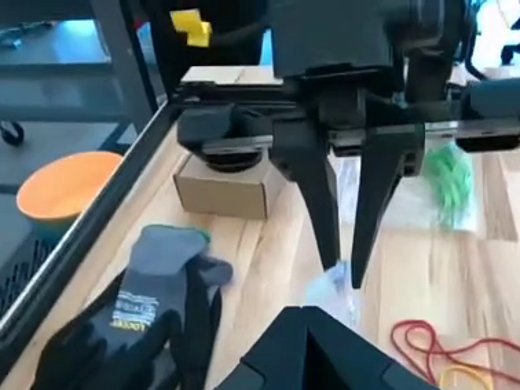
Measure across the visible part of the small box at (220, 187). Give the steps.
Actual size ~ 11.1 cm
Edge pixels: (178, 190), (276, 184)
Size in the image = sqrt((276 - 178)**2 + (190 - 184)**2) = 98 px
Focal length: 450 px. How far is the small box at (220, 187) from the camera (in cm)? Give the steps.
Distance = focal length * actual size / size in the image = 450 * 11.1 / 98 = 51.0 cm
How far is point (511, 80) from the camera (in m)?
0.198
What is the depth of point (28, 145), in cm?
236.7
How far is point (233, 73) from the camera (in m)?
0.771
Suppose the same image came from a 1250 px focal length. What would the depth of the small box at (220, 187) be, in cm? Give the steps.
Distance = focal length * actual size / size in the image = 1250 * 11.1 / 98 = 141.6 cm
